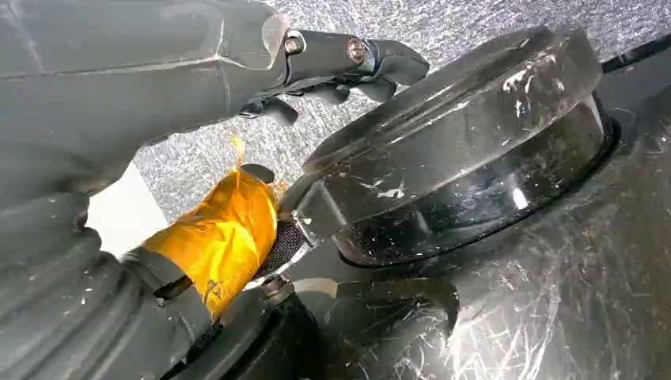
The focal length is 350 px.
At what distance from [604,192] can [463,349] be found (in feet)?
0.156

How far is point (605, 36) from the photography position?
1.237ft

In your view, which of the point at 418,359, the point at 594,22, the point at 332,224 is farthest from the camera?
the point at 594,22

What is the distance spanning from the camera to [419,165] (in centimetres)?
7.9

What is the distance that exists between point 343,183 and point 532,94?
47 mm

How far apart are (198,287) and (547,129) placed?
0.287ft

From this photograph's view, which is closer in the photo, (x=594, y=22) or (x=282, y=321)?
(x=282, y=321)

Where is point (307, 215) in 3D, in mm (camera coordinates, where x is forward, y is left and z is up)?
(92, 7, -6)

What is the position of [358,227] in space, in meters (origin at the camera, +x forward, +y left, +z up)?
(0.098, -0.007, -0.010)

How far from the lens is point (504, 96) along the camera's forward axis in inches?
2.91

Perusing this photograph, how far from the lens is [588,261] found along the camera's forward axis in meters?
0.073

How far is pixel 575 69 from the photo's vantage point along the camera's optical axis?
79mm

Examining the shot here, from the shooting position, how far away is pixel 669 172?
84mm

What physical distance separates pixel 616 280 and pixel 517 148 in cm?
3.6

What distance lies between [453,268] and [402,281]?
1.4cm

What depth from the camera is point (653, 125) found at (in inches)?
3.49

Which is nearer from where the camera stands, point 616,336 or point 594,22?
point 616,336

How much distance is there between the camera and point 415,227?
0.088 m

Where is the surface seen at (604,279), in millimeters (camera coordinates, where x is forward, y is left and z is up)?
(74, -59, -19)

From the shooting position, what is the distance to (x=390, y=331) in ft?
0.247

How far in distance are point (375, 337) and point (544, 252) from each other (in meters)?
0.040

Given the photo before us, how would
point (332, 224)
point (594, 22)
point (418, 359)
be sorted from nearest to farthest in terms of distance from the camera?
point (418, 359) < point (332, 224) < point (594, 22)

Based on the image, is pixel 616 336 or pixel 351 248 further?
pixel 351 248
